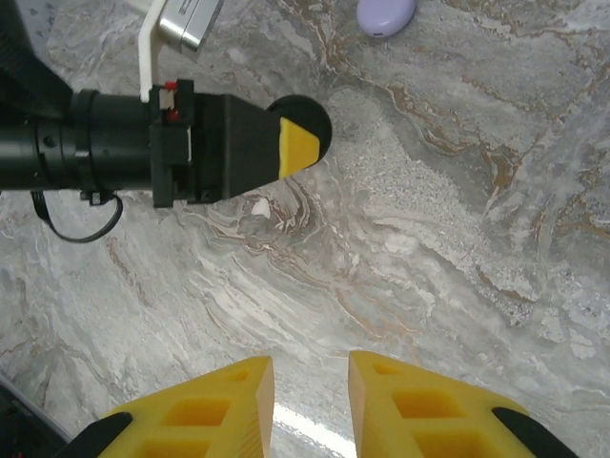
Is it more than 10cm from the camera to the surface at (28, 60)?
yep
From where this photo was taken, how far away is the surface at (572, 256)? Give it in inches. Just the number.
9.0
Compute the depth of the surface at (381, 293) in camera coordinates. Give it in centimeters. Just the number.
27.9
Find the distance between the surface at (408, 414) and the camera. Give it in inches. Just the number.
2.8
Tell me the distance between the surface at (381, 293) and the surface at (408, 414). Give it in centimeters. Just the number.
21.2
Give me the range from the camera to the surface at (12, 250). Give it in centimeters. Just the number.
54.3
